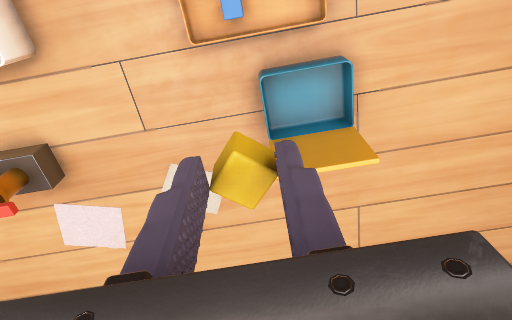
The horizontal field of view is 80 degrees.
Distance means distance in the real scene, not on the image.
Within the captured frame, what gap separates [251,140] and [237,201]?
0.109ft

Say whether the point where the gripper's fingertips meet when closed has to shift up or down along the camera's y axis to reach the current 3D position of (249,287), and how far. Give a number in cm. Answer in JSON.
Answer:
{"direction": "down", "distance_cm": 2.2}

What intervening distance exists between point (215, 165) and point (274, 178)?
0.118 ft

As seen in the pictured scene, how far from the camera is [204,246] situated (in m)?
0.673

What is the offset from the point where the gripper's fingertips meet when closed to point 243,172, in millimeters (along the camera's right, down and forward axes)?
(2, 3, -5)

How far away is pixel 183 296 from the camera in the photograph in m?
0.061

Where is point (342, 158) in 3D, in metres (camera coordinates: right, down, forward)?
(0.117, -0.002, 0.417)

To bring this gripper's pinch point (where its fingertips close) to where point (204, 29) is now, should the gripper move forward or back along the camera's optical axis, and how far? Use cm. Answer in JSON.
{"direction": "forward", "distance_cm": 30.7}

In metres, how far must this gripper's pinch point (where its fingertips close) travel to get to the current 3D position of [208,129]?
0.400

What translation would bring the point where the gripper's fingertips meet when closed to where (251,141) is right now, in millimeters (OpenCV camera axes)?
(5, -13, 10)

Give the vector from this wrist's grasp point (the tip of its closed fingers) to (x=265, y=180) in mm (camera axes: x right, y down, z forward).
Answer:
(12, 7, -3)

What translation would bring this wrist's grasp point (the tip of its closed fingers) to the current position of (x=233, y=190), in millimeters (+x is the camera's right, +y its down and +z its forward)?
(-4, 12, 0)

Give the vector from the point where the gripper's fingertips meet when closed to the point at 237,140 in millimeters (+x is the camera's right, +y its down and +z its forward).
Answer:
(-2, -13, 1)

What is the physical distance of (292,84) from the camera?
504mm

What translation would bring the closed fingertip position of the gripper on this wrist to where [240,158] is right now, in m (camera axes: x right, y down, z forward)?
(0.000, -0.004, -0.009)

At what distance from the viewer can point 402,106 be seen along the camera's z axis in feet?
1.741

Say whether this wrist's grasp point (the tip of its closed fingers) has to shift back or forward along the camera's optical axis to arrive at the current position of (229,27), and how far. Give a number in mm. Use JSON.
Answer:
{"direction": "forward", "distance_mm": 307}

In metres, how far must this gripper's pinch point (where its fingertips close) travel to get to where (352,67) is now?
0.362

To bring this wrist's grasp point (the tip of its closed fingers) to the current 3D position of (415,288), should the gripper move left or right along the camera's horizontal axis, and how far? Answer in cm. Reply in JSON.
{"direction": "right", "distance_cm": 3.5}
